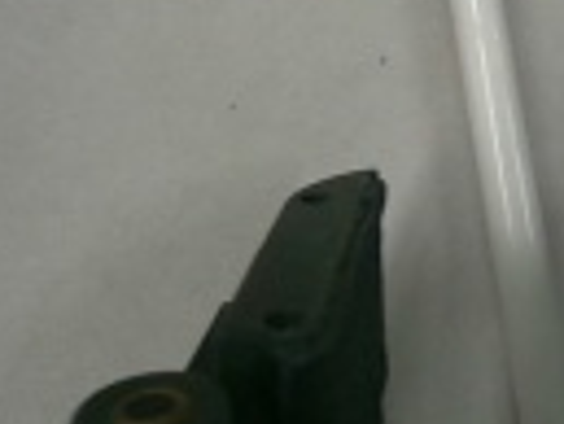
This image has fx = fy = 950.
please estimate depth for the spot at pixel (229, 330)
That's 2.9 in.
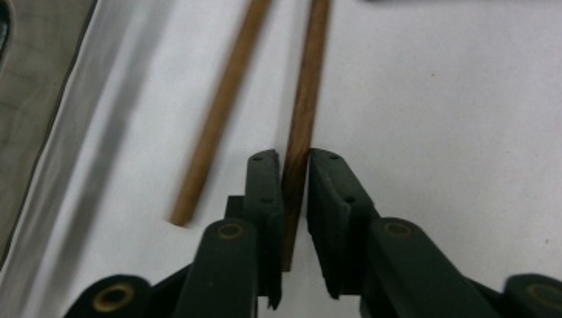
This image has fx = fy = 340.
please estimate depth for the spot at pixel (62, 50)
That's 3.8 in.
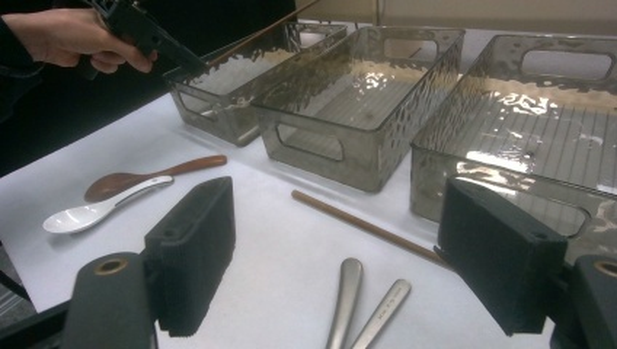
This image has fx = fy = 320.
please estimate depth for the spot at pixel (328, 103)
That's 18.3 in.
